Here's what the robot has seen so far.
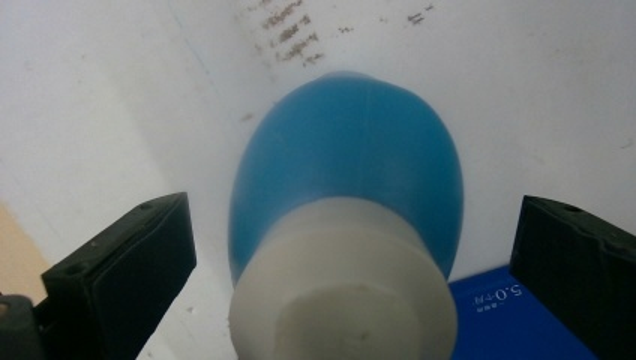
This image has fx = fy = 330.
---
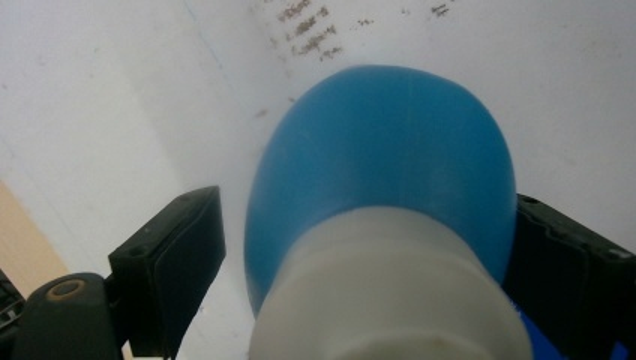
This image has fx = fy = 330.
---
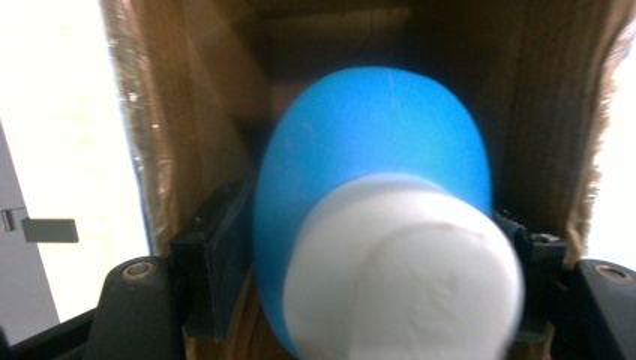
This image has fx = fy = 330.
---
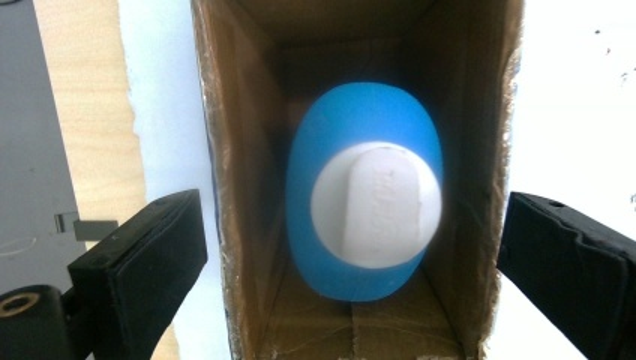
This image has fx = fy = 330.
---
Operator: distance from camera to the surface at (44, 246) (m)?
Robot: 0.954
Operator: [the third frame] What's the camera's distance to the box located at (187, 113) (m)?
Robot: 0.084
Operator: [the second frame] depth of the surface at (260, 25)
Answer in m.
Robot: 0.202
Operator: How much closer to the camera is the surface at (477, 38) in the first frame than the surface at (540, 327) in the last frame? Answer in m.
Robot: 0.090
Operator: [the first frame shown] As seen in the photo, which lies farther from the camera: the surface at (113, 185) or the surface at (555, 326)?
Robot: surface at (113, 185)
